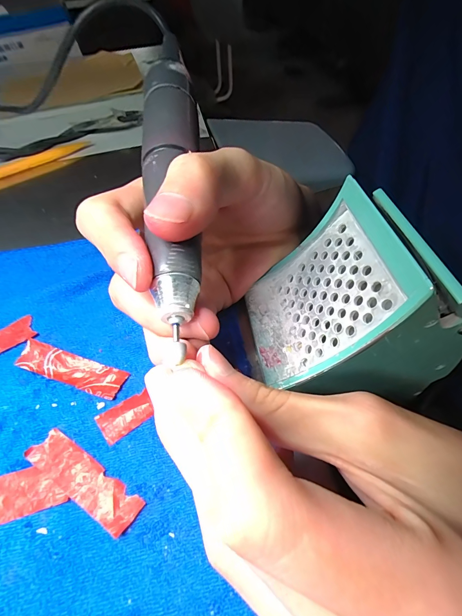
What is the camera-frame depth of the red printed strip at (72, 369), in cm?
16.6
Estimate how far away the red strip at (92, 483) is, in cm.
13.7
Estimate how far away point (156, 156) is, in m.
0.14
